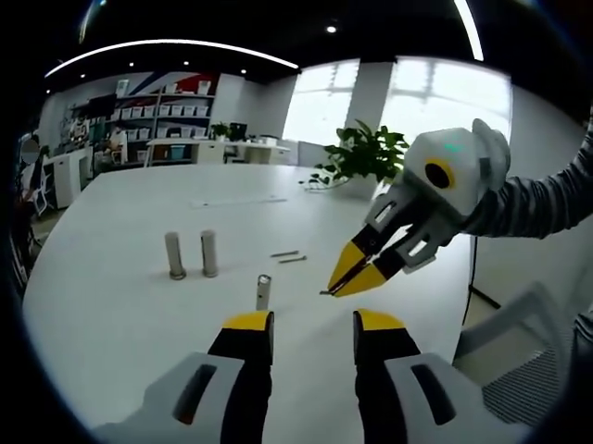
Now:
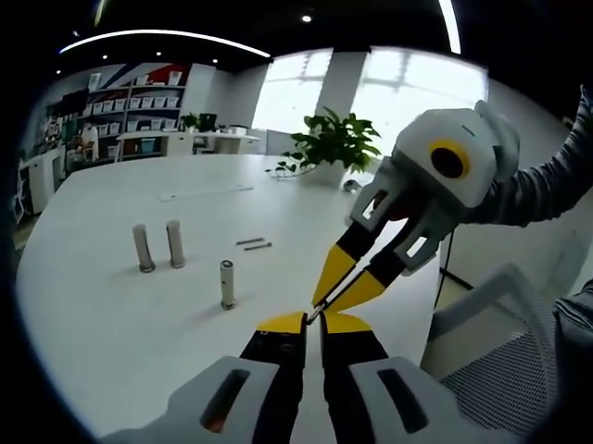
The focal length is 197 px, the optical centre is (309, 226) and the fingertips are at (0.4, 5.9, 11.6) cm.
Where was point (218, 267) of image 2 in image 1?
[255, 281]
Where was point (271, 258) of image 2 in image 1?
[307, 271]
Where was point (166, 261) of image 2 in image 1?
[198, 269]
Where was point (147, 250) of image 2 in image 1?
[179, 257]
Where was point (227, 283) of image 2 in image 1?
[263, 297]
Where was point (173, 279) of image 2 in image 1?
[205, 288]
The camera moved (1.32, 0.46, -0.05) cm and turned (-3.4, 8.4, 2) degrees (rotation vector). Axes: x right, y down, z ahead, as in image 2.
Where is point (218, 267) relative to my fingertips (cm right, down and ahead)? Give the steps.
Same point in image 1: (255, 281)
Lens distortion: small
With the camera's turn undone = (255, 281) rotated by (3.4, -8.4, -2) degrees = (225, 274)
Parallax in x = 225 − 218 = 7 px, too small to triangulate
Depth by eye ≈ 25.6 cm
Right of the camera ≈ -13.0 cm
Down from the camera ≈ 5.9 cm
Offset = (right, down, depth) − fingertips = (-13.0, 5.9, 25.6) − (0.4, 5.9, 11.6) = (-13.4, 0.0, 14.0) cm
If I closed now, would that point be between the fingertips? no
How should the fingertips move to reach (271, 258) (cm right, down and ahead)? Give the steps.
Same point in image 1: (307, 271)
Lens distortion: small
With the camera's turn undone = (307, 271) rotated by (3.4, -8.4, -2) degrees = (279, 260)
Parallax in x = 279 − 271 = 8 px, too small to triangulate
Depth by eye ≈ 31.1 cm
Right of the camera = (x − centre x) × depth ÷ focal length = (271 − 309) × 31.1 ÷ 197 = -6.0 cm
Down from the camera = (y − centre y) × depth ÷ focal length = (258 − 226) × 31.1 ÷ 197 = 5.1 cm
Offset = (right, down, depth) − fingertips = (-6.0, 5.1, 31.1) − (0.4, 5.9, 11.6) = (-6.4, -0.8, 19.5) cm
If I closed now, would that point be between the fingertips? no
